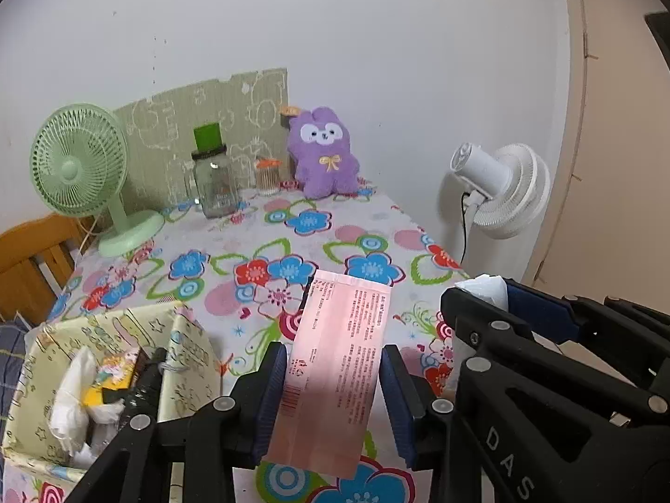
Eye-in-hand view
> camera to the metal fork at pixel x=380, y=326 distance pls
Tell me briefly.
This photo doesn't show any metal fork.
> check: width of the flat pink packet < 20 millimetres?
nope
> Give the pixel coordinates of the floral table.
x=290, y=230
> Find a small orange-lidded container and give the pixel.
x=268, y=179
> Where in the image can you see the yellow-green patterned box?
x=188, y=356
